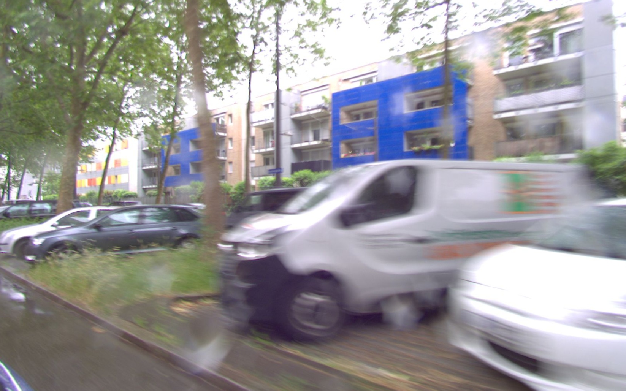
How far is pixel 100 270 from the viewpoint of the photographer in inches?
337

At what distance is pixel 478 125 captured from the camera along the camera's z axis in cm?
2591

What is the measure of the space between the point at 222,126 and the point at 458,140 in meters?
29.9

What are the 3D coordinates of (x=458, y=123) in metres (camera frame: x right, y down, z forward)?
(9.72, -4.69, 25.21)

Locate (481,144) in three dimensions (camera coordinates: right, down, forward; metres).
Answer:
(11.50, -3.41, 25.81)

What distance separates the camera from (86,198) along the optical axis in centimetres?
7572

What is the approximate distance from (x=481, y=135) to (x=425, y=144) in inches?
164

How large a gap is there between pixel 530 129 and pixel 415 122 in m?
7.26

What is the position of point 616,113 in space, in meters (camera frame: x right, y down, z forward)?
(15.91, -4.19, 19.74)

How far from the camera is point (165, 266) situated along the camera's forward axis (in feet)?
25.3

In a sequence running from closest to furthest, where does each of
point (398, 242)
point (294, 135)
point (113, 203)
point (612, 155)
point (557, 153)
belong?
1. point (398, 242)
2. point (612, 155)
3. point (557, 153)
4. point (294, 135)
5. point (113, 203)

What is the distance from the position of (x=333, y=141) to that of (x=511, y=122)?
45.4 feet

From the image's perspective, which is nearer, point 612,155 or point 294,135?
point 612,155

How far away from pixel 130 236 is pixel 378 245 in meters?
7.23

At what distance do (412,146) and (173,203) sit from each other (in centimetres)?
3665

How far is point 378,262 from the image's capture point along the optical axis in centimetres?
393

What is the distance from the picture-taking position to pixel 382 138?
29086mm

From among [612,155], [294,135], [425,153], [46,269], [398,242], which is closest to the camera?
[398,242]

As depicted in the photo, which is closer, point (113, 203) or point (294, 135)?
point (294, 135)

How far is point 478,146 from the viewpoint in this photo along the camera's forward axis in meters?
25.9

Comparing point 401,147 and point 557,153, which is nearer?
point 557,153

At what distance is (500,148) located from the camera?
82.1ft

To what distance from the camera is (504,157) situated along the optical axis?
2345 centimetres
